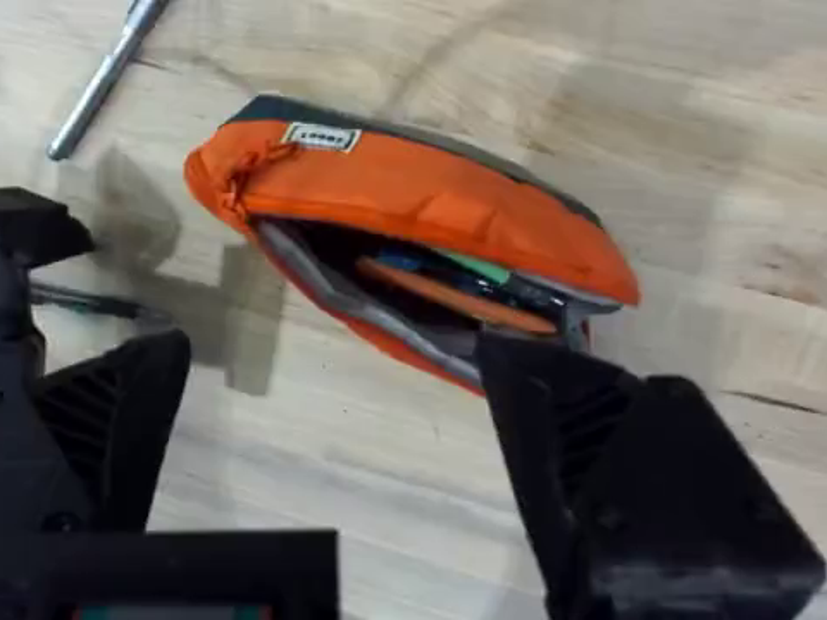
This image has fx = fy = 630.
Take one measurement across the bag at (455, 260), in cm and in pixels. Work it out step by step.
True span ≈ 22.2 cm
Edge pixels: (226, 124), (586, 338)
Apparent span = √((586 - 226)² + (338 - 124)²) = 419 px
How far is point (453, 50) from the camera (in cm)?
32.9
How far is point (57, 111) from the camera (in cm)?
38.9
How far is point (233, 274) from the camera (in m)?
0.40
